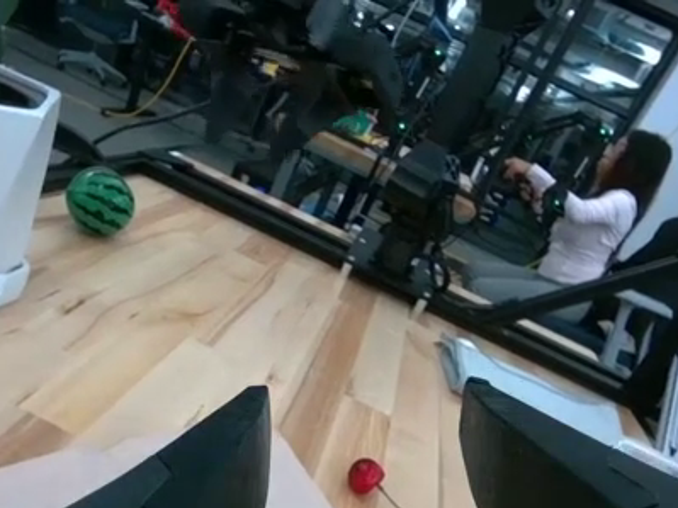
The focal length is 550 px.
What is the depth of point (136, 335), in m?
0.41
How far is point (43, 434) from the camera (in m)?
0.30
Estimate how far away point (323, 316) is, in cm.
58.4
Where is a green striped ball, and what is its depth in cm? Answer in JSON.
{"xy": [99, 197], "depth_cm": 50.6}
